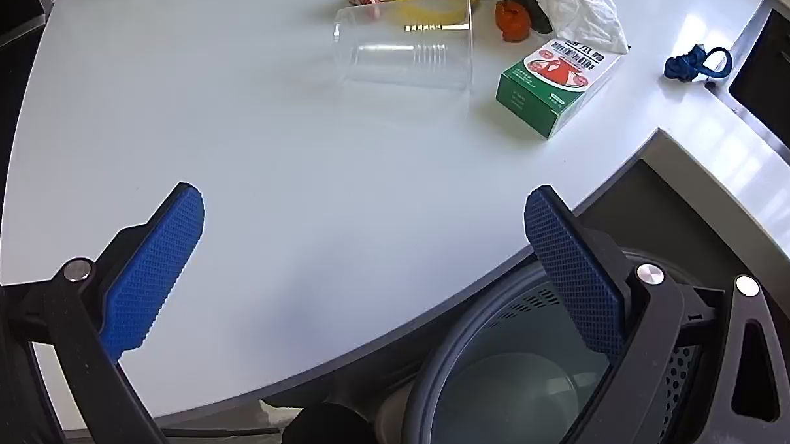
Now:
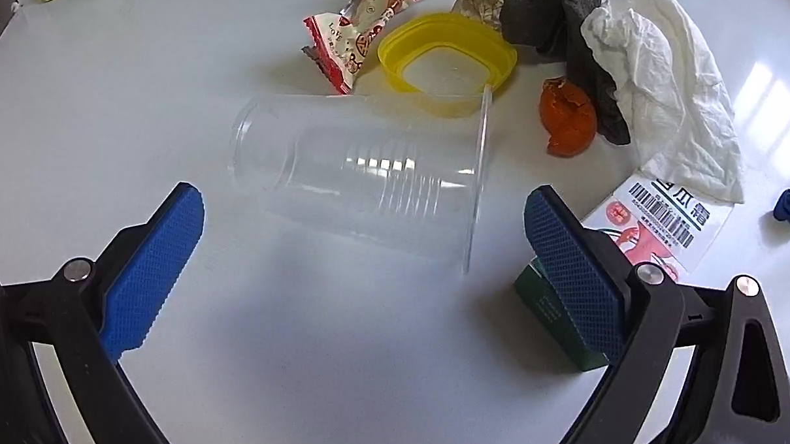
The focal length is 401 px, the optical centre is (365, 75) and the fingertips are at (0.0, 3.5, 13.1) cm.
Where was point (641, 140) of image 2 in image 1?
[555, 22]
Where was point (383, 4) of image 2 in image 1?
out of view
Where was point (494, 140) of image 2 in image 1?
[471, 36]
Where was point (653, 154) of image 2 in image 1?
[562, 28]
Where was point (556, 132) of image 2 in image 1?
[506, 27]
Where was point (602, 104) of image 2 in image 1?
[532, 10]
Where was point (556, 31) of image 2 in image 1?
out of view
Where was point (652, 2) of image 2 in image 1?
out of view
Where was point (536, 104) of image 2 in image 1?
[493, 16]
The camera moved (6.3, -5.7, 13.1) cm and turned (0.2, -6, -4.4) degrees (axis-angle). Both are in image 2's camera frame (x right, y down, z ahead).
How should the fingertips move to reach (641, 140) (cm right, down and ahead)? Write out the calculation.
Match in image 1: (555, 22)
Lens distortion: too large to triangulate
Estimated depth ≈ 14.3 cm
Right of the camera ≈ 12.1 cm
Down from the camera ≈ 2.8 cm
Offset = (right, down, depth) - fingertips = (12.1, 2.8, 14.3) - (0.0, 3.5, 13.1) = (12.1, -0.7, 1.2) cm
Is that point where the fingertips would close? no
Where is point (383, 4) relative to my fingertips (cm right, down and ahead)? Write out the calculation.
Match in image 1: out of view, so can't triangulate
Estimated depth ≈ 26.9 cm
Right of the camera = (x - centre x) × depth / focal length = (383 - 365) × 26.9 / 401 = 1.2 cm
Down from the camera = (y - centre y) × depth / focal length = (4 - 75) × 26.9 / 401 = -4.8 cm
Offset = (right, down, depth) - fingertips = (1.2, -4.8, 26.9) - (0.0, 3.5, 13.1) = (1.2, -8.3, 13.8) cm
Is that point where the fingertips would close? no
